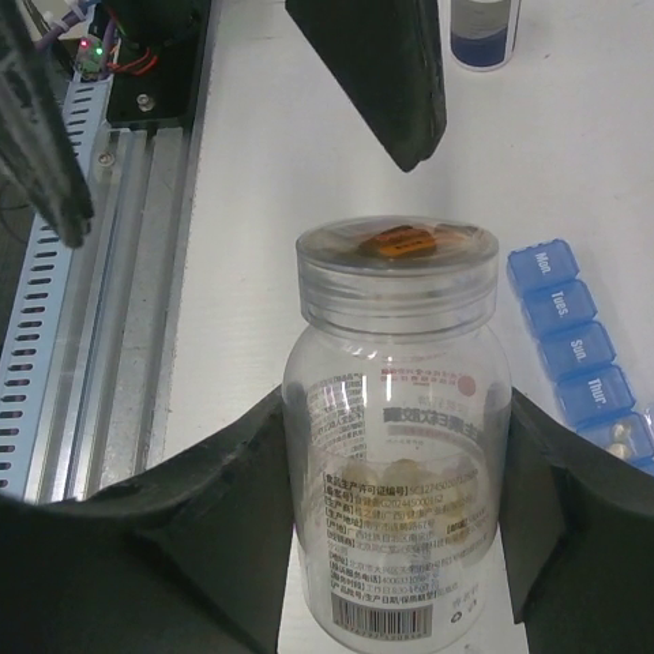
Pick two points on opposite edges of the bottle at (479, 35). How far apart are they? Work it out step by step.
Actual span ≈ 4.7 cm
Edges: (451, 35), (515, 35)
Span in pixels = 515 − 451 = 64 px
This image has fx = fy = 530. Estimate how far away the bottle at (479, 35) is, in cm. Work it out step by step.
Depth = focal length × actual span / span in pixels = 530 × 4.7 / 64 = 38.9 cm
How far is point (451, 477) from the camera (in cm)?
10.3
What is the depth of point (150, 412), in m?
0.342
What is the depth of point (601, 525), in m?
0.067
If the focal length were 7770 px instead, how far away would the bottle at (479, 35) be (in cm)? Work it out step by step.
Depth = focal length × actual span / span in pixels = 7770 × 4.7 / 64 = 570.6 cm
